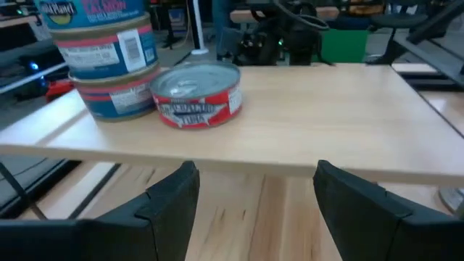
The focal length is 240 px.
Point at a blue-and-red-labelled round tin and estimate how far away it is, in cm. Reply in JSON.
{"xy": [106, 51], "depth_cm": 18.2}
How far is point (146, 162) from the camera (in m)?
0.175
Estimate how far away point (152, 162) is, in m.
0.173
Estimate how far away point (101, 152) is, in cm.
17.9
